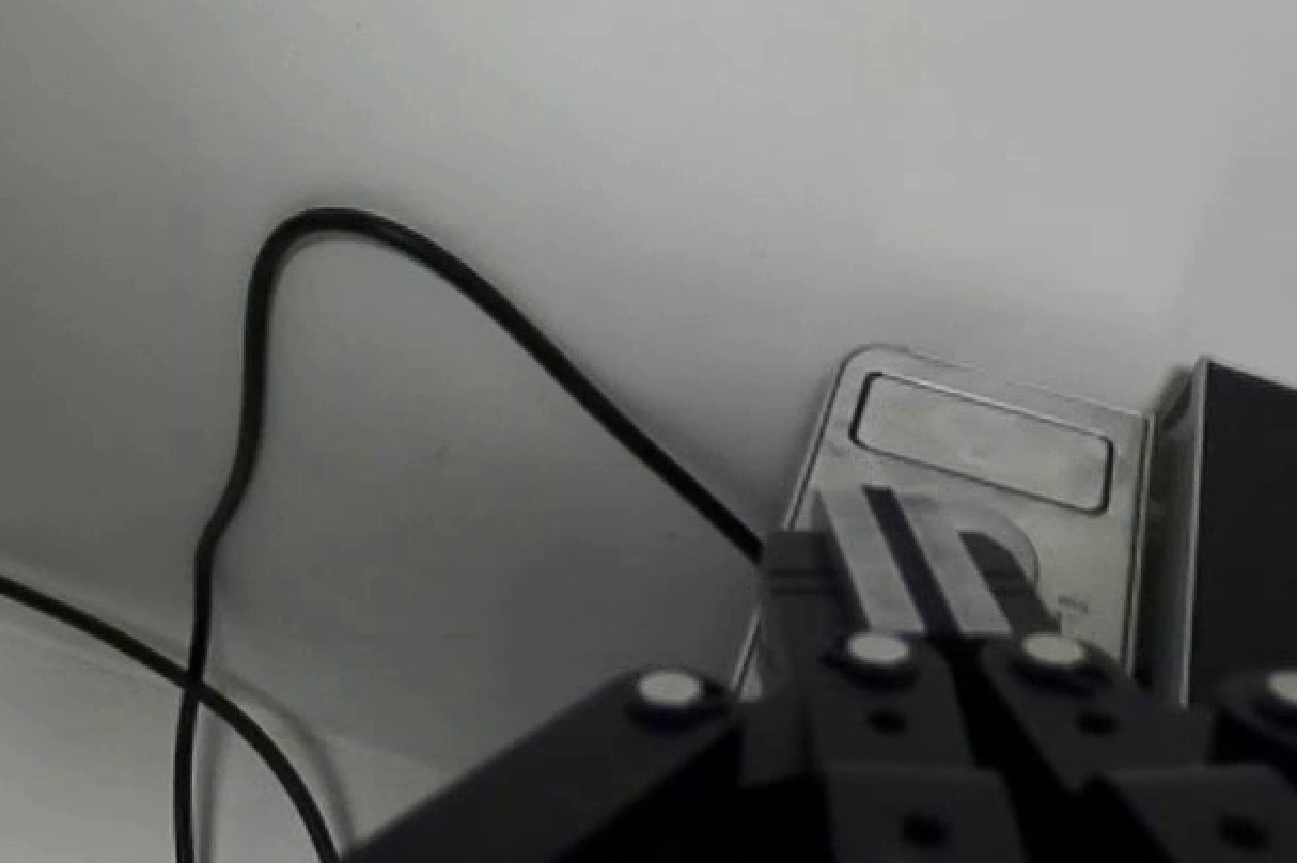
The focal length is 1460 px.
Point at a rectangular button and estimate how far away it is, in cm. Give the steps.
Pixel: (979, 441)
Endpoints: (859, 406), (1108, 476)
Size in pixels = √((1108 - 859)² + (476 - 406)²) = 259 px
True size ≈ 6.0 cm
Distance = focal length × true size / size in pixels = 1460 × 6.0 / 259 = 33.8 cm
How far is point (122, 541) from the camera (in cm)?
58.9
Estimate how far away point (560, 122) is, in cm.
38.0
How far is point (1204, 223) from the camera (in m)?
0.340
